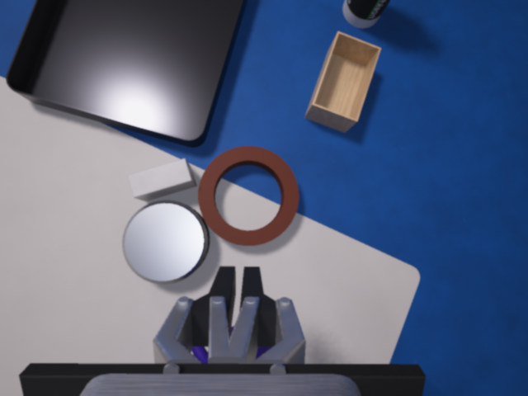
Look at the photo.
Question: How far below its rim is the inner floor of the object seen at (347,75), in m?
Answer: 0.04 meters

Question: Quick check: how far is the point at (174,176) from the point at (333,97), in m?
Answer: 0.21 meters

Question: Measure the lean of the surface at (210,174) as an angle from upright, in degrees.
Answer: 90°

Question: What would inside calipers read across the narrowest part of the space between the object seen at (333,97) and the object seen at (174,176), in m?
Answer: 0.15 meters

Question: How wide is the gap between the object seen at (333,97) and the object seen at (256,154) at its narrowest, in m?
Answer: 0.06 meters

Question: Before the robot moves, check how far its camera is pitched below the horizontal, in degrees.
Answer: 82°

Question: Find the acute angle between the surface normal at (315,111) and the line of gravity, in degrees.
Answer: 90°

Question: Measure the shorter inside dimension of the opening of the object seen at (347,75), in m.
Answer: 0.05 meters

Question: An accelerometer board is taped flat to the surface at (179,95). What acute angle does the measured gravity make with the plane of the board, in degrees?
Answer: 90°

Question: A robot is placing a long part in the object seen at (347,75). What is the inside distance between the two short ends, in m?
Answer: 0.09 meters

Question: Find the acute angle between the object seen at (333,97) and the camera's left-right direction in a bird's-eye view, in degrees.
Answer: 70°

